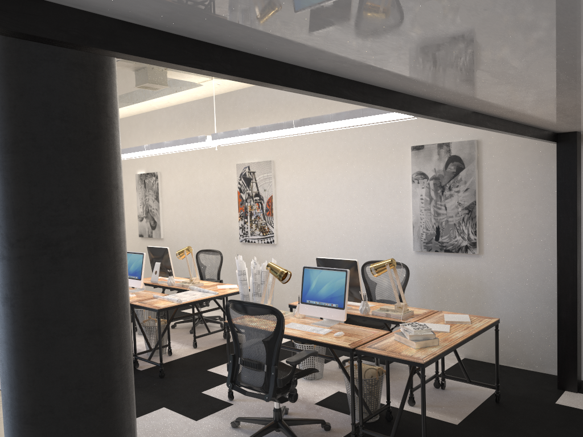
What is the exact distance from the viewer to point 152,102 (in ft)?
21.5

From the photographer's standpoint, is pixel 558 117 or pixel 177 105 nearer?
pixel 558 117

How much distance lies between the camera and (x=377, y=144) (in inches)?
237

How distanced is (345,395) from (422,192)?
2.39 m

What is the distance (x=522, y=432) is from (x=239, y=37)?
3614 millimetres

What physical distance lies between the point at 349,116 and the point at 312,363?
2.38 metres

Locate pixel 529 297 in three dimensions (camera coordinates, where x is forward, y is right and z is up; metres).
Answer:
(4.99, 2.35, -0.71)

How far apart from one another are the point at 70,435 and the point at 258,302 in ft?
12.0

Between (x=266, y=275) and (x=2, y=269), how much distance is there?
107 inches

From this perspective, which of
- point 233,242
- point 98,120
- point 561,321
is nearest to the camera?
point 98,120

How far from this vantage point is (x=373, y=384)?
411cm

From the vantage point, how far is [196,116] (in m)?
8.21

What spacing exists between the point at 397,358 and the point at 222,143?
10.1ft

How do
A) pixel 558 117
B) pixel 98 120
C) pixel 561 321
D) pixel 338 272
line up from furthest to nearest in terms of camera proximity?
pixel 561 321
pixel 338 272
pixel 558 117
pixel 98 120

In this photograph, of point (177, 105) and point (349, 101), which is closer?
point (349, 101)

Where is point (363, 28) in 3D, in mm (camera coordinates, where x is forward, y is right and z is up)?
(1413, 202, 555)

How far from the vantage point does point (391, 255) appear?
236 inches

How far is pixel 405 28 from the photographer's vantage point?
4.68 ft

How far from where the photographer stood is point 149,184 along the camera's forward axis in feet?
30.0

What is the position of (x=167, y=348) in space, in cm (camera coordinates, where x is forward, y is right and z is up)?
(620, -152, -150)

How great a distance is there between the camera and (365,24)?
4.53 ft

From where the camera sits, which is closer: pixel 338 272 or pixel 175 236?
pixel 338 272

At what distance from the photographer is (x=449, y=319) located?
4.19 m
